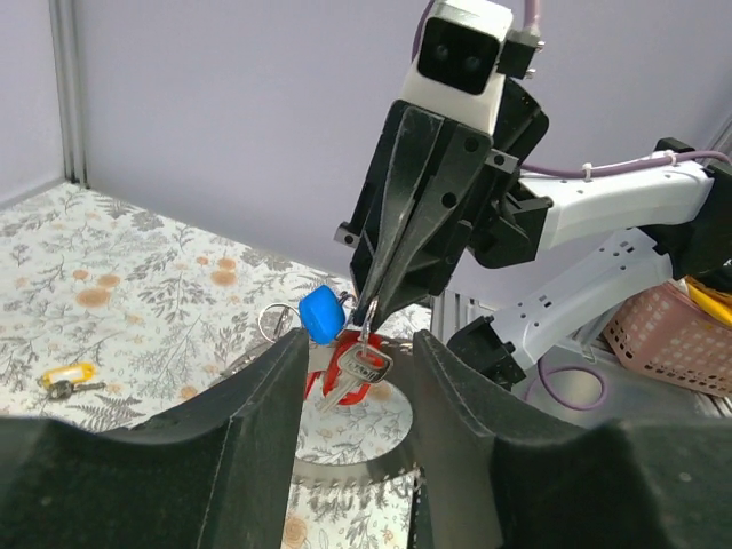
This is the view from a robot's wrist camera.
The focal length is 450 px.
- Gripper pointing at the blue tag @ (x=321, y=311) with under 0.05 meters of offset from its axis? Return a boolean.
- true
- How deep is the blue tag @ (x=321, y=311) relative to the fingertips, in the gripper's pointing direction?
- around 0.030 meters
